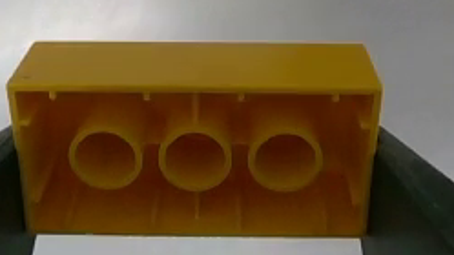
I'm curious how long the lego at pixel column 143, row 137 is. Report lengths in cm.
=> Around 6.3cm, longest side.
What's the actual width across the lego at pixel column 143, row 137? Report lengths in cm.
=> 3.5cm, roughly.
